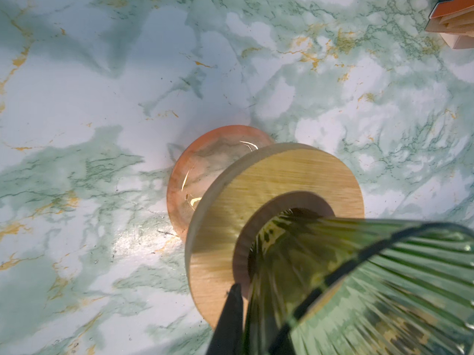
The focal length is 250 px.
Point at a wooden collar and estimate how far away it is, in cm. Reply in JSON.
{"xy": [243, 209], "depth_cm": 10.9}
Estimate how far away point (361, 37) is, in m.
0.231
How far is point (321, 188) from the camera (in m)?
0.124
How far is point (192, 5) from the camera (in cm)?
17.3
